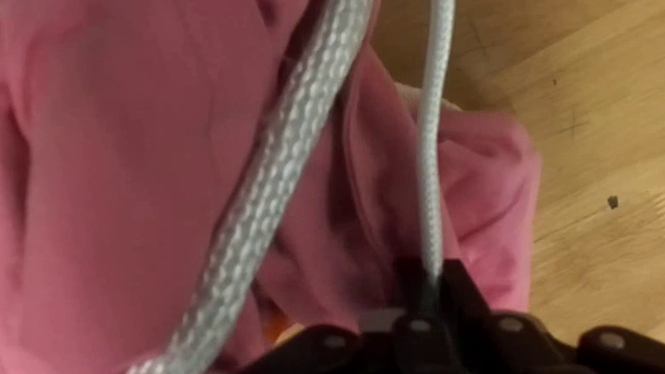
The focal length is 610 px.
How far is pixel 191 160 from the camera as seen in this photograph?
131 millimetres

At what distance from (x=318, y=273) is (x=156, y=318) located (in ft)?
0.169

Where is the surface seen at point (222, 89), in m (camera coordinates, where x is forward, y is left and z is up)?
(0.132, 0.024, 0.021)

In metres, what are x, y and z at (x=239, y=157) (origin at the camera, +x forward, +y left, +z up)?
(0.135, 0.021, 0.006)

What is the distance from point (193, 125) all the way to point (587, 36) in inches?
6.84

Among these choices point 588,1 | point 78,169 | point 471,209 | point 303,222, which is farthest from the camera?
point 588,1

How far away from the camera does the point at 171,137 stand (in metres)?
0.129

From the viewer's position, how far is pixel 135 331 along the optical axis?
0.128 metres

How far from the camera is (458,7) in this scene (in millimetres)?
230

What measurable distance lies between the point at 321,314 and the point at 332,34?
0.256 feet

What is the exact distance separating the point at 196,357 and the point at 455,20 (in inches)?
6.30

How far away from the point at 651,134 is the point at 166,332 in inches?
8.55

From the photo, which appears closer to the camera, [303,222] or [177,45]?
[177,45]

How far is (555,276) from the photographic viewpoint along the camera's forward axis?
0.277 metres

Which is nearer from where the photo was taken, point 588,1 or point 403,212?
point 403,212

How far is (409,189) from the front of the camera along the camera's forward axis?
6.65 inches

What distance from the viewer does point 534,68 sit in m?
0.242

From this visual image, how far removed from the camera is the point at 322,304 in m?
0.170

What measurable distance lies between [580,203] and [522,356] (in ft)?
0.551

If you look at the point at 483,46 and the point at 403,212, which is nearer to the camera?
the point at 403,212

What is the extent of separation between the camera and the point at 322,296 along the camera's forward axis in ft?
0.555

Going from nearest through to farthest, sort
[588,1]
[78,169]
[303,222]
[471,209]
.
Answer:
[78,169], [303,222], [471,209], [588,1]

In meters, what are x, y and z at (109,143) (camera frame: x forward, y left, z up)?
(0.125, 0.046, 0.009)
